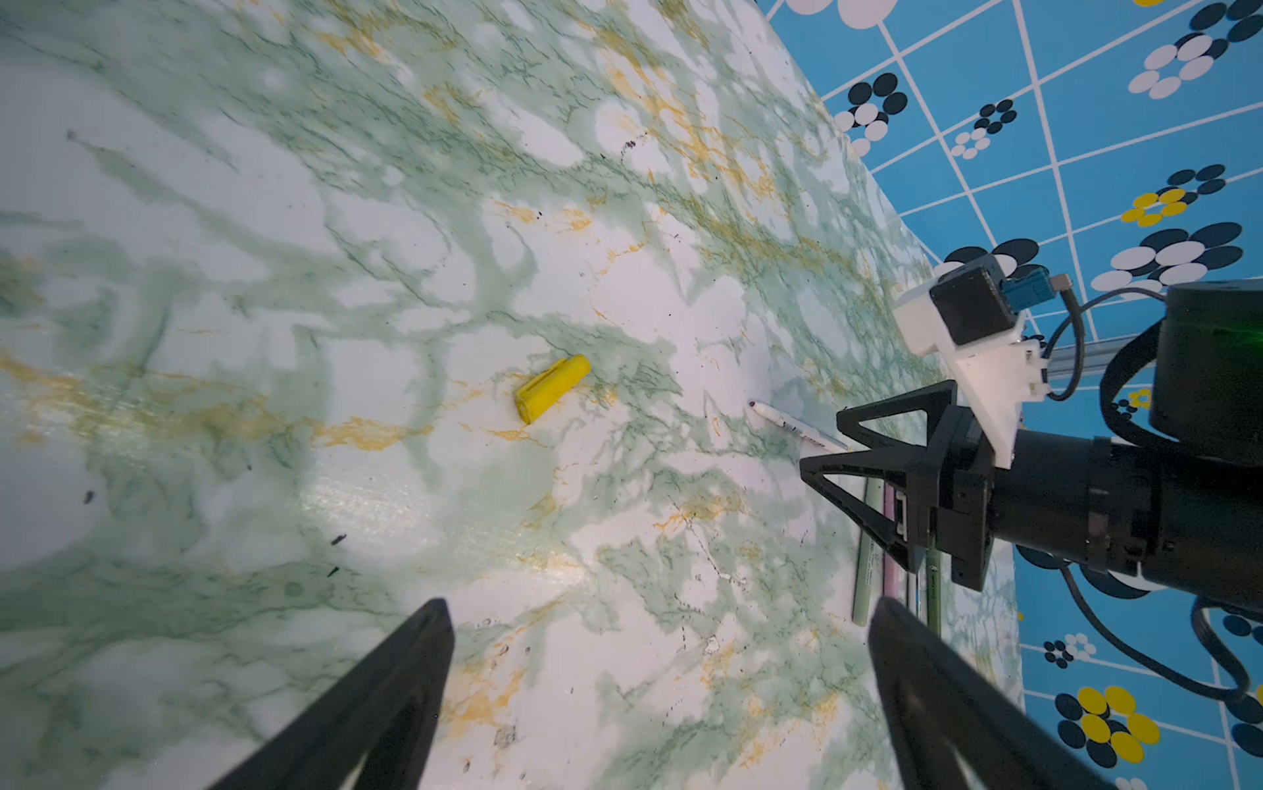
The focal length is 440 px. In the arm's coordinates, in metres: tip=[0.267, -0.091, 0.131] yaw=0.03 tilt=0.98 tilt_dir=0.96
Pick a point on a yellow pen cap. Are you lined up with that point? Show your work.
Yellow pen cap: pixel (552, 388)
Spot straight below the gripper: (461, 563)
Error right in the image ~ 0.030 m
Error up in the image ~ 0.071 m
Image right, in the arm's axes = (cos(yaw), sin(yaw)) = (cos(0.03), sin(0.03)) = (1.000, 0.030)
Image up, in the arm's axes = (-sin(yaw), cos(yaw)) = (-0.030, 1.000)
Move = error right * image right + error up * image up = 0.030 * (1.000, 0.030) + 0.071 * (-0.030, 1.000) = (0.028, 0.072) m
Goal = tip + move = (0.267, -0.091) + (0.028, 0.072) = (0.295, -0.019) m
Distance to move = sqrt(0.028**2 + 0.072**2) = 0.077 m
Lined up (within 0.02 m)? 0.077 >= 0.02, so no
